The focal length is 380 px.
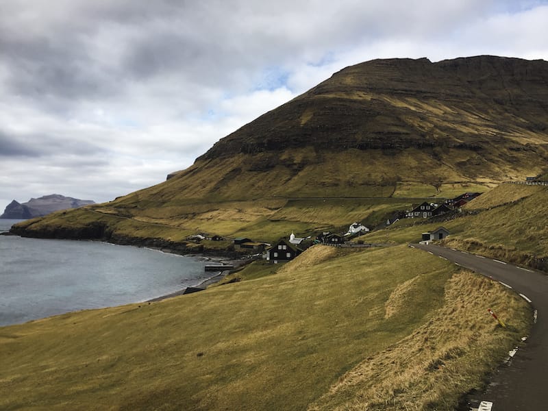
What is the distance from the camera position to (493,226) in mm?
57781

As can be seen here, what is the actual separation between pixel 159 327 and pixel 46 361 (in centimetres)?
1195

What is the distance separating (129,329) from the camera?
42.4m

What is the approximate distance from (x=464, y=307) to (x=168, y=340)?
25398 millimetres

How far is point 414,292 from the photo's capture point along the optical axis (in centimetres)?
3134

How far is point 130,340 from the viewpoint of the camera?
126ft

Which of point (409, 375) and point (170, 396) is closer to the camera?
point (409, 375)

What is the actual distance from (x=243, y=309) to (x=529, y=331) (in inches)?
991

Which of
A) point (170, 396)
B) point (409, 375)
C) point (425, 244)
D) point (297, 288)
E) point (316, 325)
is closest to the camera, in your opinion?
point (409, 375)

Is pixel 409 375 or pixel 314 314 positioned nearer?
pixel 409 375

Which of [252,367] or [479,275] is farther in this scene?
[479,275]

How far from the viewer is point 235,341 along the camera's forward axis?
100 ft

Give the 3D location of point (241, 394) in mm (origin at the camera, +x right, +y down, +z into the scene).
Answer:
(-1817, 10579, 21062)

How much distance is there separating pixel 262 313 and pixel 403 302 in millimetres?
13450

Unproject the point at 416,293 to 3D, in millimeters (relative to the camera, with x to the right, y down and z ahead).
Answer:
(11753, 7243, 31031)

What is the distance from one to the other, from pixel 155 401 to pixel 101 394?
19.6 ft

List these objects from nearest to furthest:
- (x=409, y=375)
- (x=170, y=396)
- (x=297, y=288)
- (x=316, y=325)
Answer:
(x=409, y=375), (x=170, y=396), (x=316, y=325), (x=297, y=288)

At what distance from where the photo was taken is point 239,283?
189 ft

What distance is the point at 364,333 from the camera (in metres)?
26.1

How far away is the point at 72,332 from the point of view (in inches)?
1916

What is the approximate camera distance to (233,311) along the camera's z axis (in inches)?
1550

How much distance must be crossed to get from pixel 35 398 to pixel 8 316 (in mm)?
58807

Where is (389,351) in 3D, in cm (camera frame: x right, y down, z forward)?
(668, 846, 2181)
